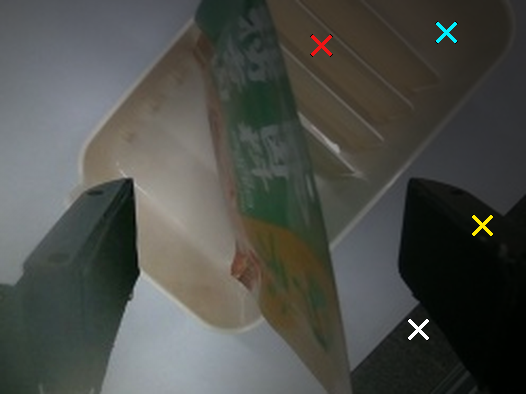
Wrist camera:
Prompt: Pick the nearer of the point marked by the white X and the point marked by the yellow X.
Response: the point marked by the yellow X

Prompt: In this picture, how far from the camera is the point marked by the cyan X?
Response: 29.2 centimeters

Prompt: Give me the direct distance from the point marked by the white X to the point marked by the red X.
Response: 104.0 centimeters

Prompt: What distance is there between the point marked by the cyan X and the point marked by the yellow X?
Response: 25.0 centimeters

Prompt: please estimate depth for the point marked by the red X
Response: 29.5 centimeters

